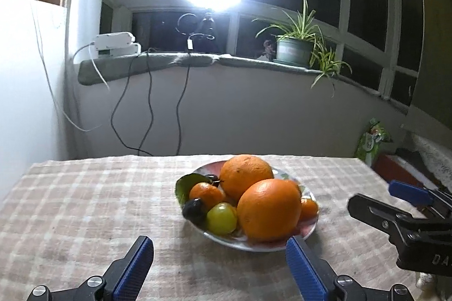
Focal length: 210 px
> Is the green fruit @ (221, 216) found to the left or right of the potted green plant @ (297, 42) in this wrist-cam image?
left
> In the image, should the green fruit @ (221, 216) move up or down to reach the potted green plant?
up
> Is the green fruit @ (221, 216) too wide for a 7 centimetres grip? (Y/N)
N.
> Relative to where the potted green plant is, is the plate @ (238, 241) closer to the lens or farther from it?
closer
